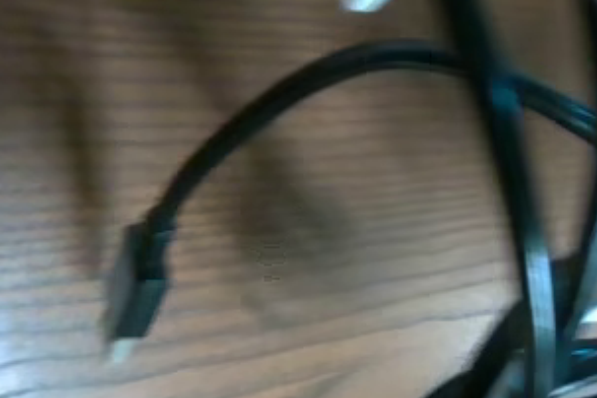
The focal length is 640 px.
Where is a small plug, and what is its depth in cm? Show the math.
Position in the image: (140, 278)
Endpoints: (113, 361), (153, 237)
Apparent size = √((153 − 113)² + (361 − 237)²) = 130 px
True size ≈ 3.4 cm
Distance from the camera = focal length × true size ÷ apparent size = 640 × 3.4 ÷ 130 = 16.7 cm
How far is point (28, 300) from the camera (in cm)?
14.7
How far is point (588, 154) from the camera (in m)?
0.29
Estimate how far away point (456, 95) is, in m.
0.22
